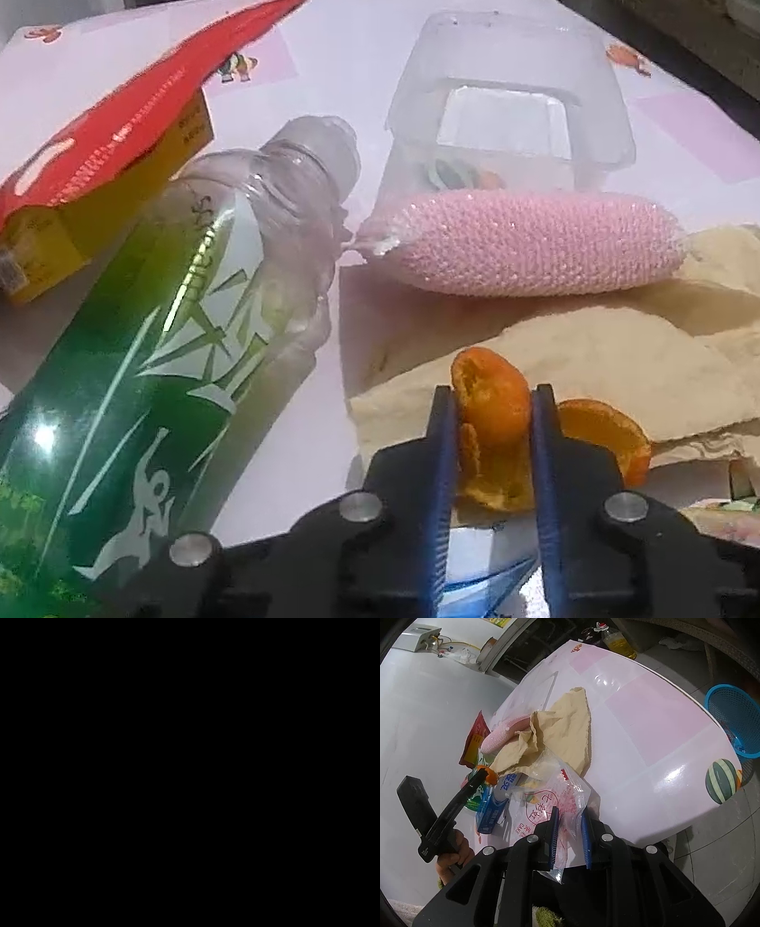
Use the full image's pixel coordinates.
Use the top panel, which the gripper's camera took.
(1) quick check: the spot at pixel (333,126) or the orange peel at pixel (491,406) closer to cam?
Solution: The orange peel at pixel (491,406)
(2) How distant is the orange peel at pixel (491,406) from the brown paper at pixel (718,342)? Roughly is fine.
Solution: ~94 millimetres
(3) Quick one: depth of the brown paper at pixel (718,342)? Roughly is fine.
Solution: ~155 millimetres
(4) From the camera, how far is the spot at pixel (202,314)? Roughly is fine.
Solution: ~146 millimetres
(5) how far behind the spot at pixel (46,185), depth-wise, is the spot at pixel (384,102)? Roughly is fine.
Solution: ~203 millimetres
